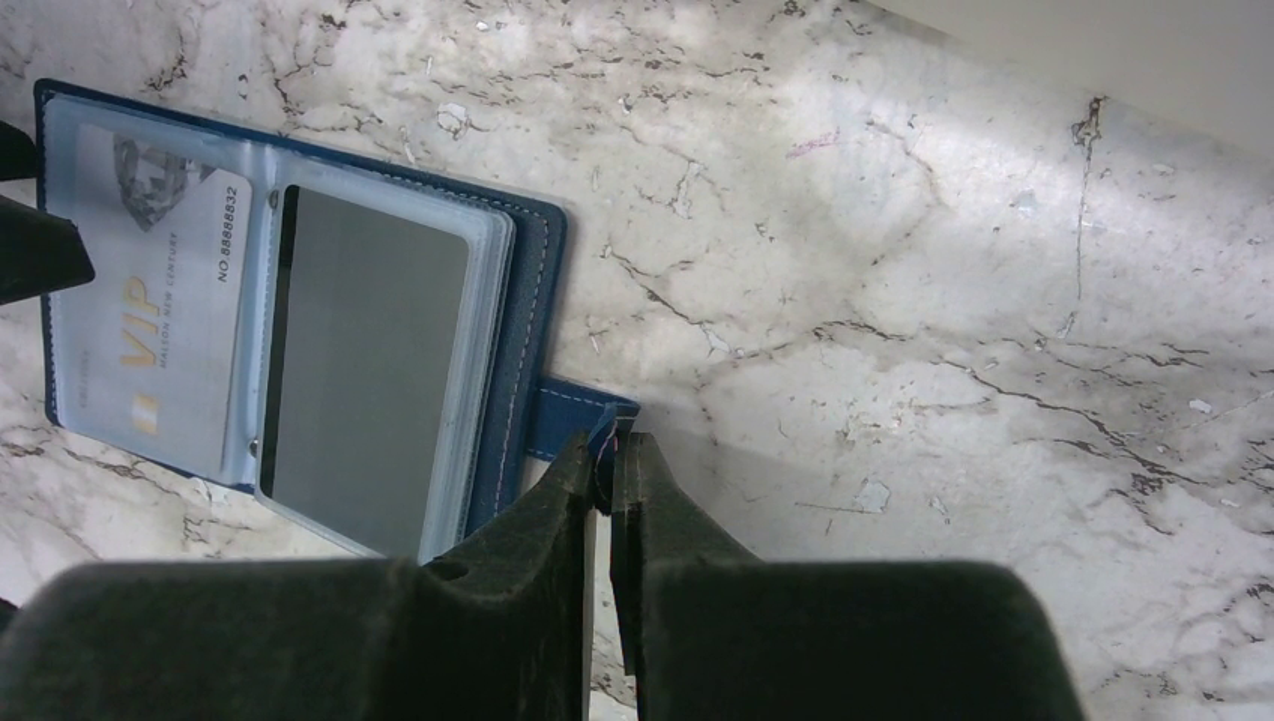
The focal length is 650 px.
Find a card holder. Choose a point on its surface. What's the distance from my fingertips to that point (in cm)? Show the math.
Where the fingertips would meet: pixel (611, 445), depth ≈ 14.9 cm
Card holder: pixel (325, 278), depth ≈ 15.7 cm
Forward = object depth − fingertip depth = 15.7 − 14.9 = 0.8 cm
Right of the fingertips ≈ -7.0 cm
Down from the fingertips ≈ -3.9 cm
Straight-line distance = √(forward² + right² + down²) = √(0.8² + (-7.0)² + (-3.9)²) = 8.1 cm
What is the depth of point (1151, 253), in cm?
12.1
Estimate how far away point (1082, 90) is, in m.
0.12
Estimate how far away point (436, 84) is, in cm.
15.1
